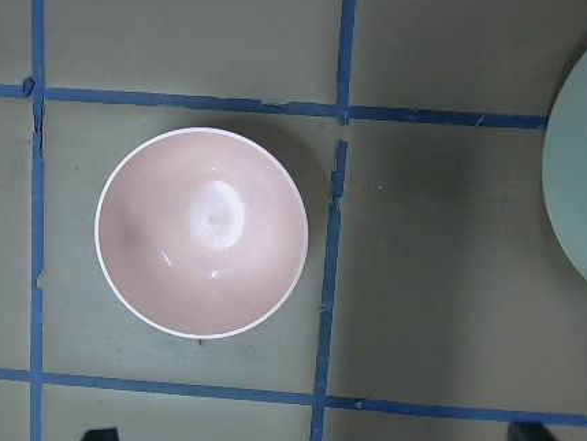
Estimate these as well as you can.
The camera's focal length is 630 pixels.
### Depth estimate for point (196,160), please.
48.2 centimeters.

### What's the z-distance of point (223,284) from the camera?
50.1 centimeters.

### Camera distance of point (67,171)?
49.8 centimeters.

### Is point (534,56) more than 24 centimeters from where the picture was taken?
Yes.

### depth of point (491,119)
48.8 centimeters.

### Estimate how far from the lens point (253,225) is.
49.7 centimeters.

